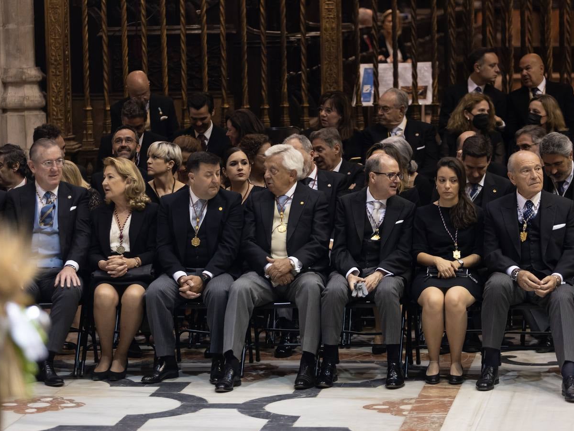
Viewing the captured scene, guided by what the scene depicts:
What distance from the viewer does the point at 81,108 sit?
1753 cm

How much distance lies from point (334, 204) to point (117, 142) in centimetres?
170

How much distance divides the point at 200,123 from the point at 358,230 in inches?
146

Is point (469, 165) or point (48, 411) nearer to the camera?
point (48, 411)

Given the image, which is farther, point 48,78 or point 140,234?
point 48,78

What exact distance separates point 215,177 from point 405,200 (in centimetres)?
113

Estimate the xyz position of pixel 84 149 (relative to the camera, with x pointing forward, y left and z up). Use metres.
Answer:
(16.73, 1.68, 0.55)

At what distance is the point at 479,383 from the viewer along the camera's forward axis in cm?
1036

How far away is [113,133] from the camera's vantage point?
14.6m

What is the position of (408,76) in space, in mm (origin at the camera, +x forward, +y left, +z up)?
(16769, -1011, 1155)

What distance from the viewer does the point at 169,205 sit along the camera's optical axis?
11.8 m

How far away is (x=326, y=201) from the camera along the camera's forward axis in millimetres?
11845

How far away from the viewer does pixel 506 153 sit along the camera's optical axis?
47.9 ft

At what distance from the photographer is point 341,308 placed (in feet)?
35.9

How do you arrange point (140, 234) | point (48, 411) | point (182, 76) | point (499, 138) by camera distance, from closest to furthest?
1. point (48, 411)
2. point (140, 234)
3. point (499, 138)
4. point (182, 76)

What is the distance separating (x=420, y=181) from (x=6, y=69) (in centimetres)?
532

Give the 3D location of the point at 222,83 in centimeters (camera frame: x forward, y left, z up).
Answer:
(1662, 54, 109)

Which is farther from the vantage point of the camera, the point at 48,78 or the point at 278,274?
the point at 48,78

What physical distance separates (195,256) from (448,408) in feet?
8.34

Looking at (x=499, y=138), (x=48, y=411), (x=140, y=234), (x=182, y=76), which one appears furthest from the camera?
(x=182, y=76)

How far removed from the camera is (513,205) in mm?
11105

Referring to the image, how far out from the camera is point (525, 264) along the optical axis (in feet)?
36.0

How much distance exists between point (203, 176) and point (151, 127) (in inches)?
152
